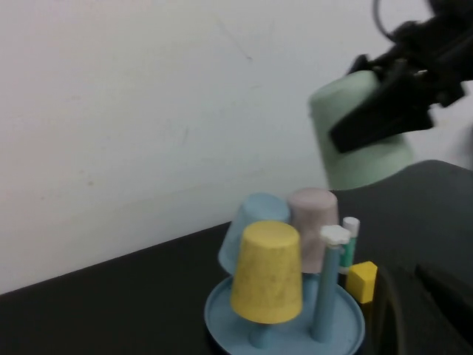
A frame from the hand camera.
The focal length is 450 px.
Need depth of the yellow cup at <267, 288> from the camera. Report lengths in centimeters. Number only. 46.5
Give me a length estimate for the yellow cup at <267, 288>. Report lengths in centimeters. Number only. 10.7
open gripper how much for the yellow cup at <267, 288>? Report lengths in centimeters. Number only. 7.2
